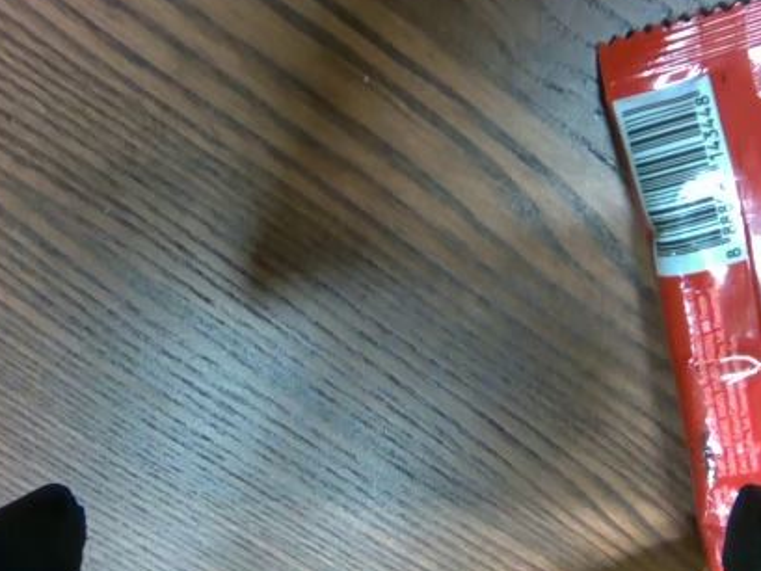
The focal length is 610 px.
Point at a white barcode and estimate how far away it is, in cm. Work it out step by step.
Location: (676, 146)
Edge pixels: (660, 89), (708, 269)
Size in pixels = √((708 − 660)² + (269 − 89)²) = 186 px
Physical size ≈ 3.3 cm
Depth = focal length × physical size ÷ size in pixels = 610 × 3.3 ÷ 186 = 10.8 cm
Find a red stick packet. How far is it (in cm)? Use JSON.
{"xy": [709, 75], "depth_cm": 10.0}
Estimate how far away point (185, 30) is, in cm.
10.9
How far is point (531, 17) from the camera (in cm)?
10.3
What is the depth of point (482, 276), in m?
0.12
